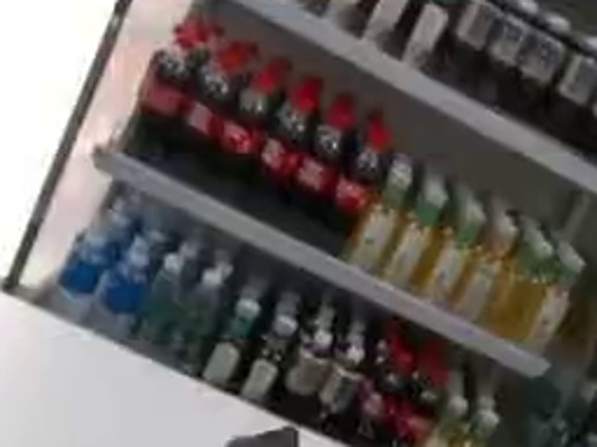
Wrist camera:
Guess how far pixel (x=262, y=171) is from the lens. Round it. Tell me briefly. Depth: 5 feet.
In this image, which is closer: pixel (x=497, y=154) or pixel (x=369, y=378)? Tell me briefly. The closer one is pixel (x=369, y=378).
how far away is pixel (x=274, y=385) from the camera in this shot
Round it. Tell me briefly. Approximately 5 feet.
What depth would a depth sensor at the camera report for pixel (x=124, y=61)? Round it. Tell me briefly. That's 4 feet.
Depth of pixel (x=269, y=366) from the viewer? Round it. Tell me briefly. 5 feet or so.
Give the 3D distance separating pixel (x=274, y=385) and pixel (x=497, y=154). Round it. Tell me briefly. I'd say 2 feet.
Distance from pixel (x=269, y=366) to pixel (x=262, y=171)? Round it. Tell me briefly. roughly 1 foot
